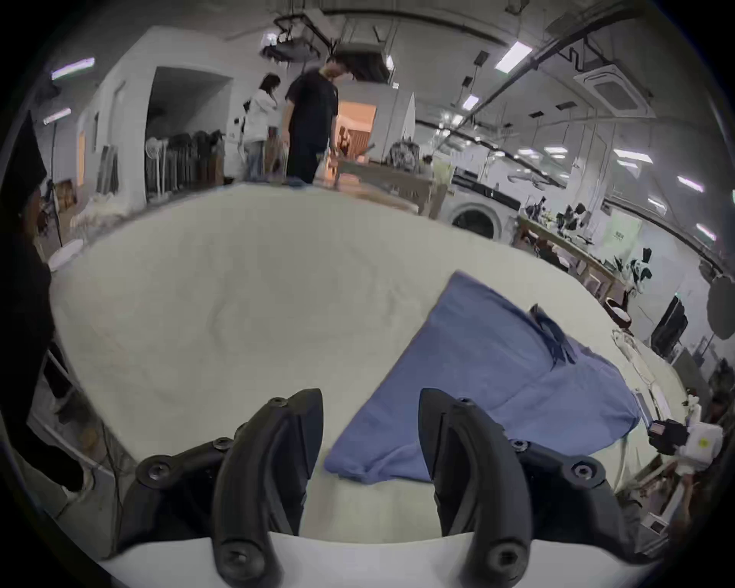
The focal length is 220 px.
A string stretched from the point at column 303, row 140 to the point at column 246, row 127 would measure 232 centimeters.
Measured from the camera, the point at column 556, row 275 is 86 centimeters away.
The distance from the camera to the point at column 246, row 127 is 243 centimeters.
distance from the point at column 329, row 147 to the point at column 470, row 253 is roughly 148 centimeters
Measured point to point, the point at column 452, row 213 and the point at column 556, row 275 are 86 centimeters apart.
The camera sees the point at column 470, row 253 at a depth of 70 centimeters.
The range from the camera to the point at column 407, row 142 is 145 centimeters.
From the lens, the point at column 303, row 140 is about 136 centimeters away.
